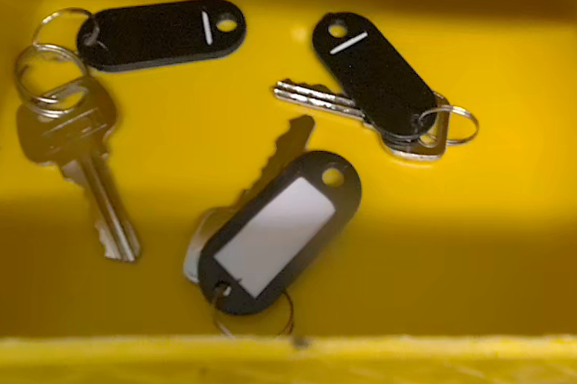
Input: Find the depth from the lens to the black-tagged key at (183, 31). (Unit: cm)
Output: 16.0 cm.
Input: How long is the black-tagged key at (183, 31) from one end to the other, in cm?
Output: Around 4.8 cm long.
